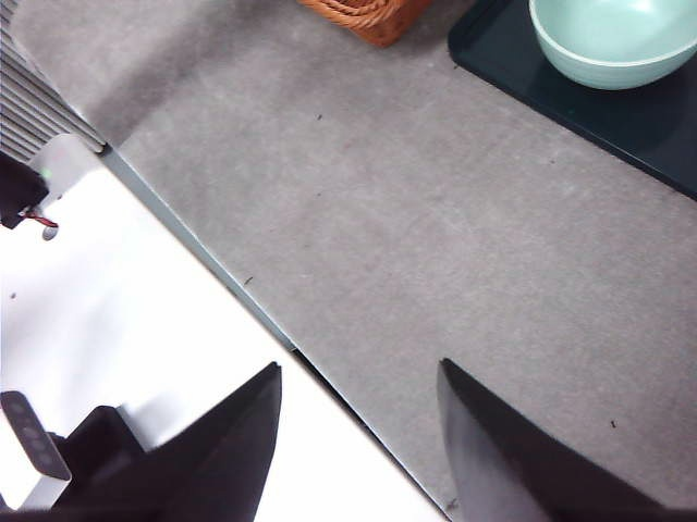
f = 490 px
<question>If every pixel's y were replaced by height minus y, which side would the dark tray seen at x=645, y=124 land on, left or right? Format: JSON</question>
<answer>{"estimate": "right"}</answer>
<question>Which side, right or left, should the arm veer to avoid clipping the teal bowl seen at x=606, y=44? Format: JSON</question>
<answer>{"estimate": "left"}</answer>
<question>If you cut the picture in two and binned the half without the part of the dark tray seen at x=645, y=124, which half, left or right, did you bin? Format: JSON</question>
<answer>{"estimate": "left"}</answer>
